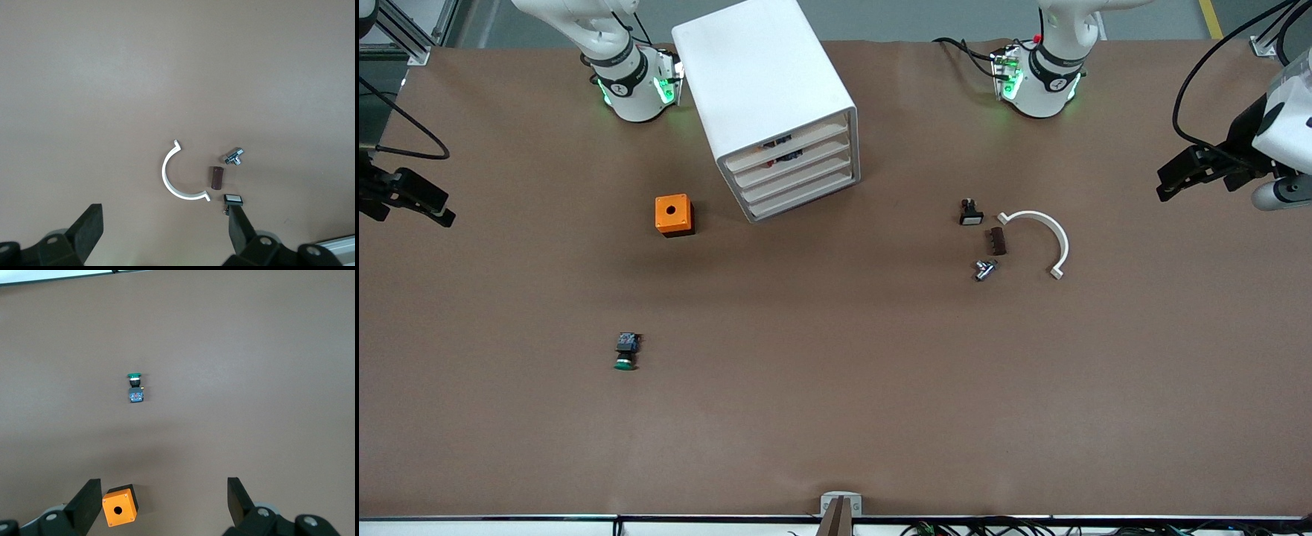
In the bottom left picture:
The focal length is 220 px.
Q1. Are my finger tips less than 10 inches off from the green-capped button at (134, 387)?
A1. no

